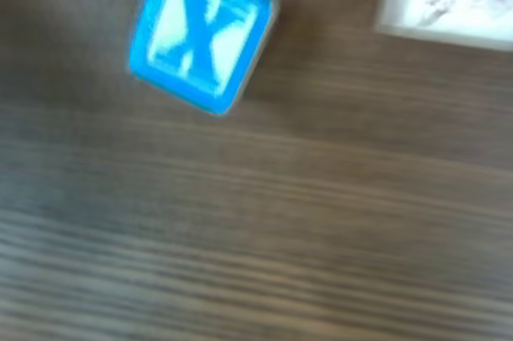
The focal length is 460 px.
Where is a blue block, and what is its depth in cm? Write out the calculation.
Position in the image: (193, 51)
Opposite edges: (140, 6), (256, 57)
Span in pixels = √((256 - 140)² + (57 - 6)²) = 127 px
True span ≈ 2.9 cm
Distance from the camera = focal length · true span / span in pixels = 460 · 2.9 / 127 = 10.5 cm
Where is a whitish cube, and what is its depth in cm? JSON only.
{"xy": [469, 4], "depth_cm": 9.5}
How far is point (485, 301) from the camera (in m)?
0.157
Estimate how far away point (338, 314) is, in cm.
17.0
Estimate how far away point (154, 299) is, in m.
0.181
